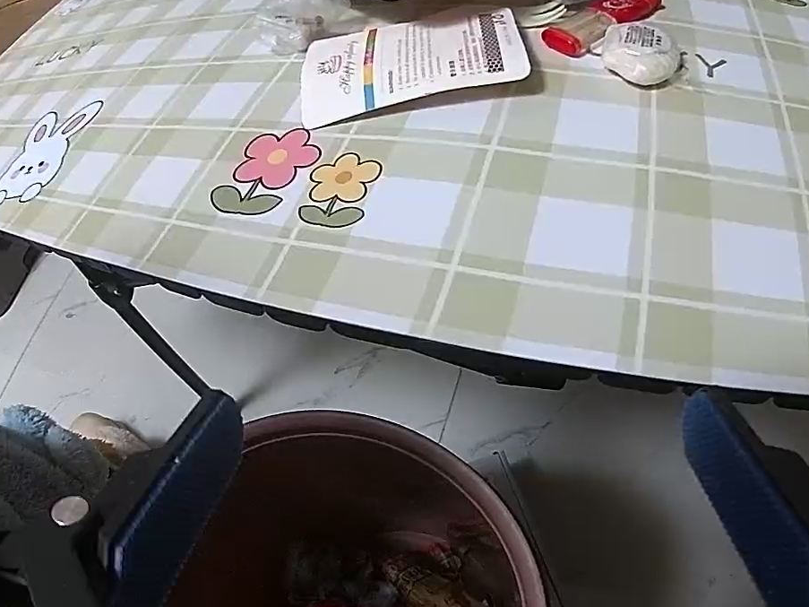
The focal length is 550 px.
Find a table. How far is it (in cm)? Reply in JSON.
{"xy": [644, 242], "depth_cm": 18.9}
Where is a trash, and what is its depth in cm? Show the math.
Position in the image: (416, 72)
Endpoints: (300, 88), (521, 37)
Size in the image = sqrt((521 - 300)^2 + (88 - 37)^2) = 227 px
Real size: about 11.0 cm
Distance = focal length * real size / size in the image = 550 * 11.0 / 227 = 26.7 cm
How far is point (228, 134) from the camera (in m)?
0.257
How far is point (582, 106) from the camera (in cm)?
23.9
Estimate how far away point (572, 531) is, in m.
0.559
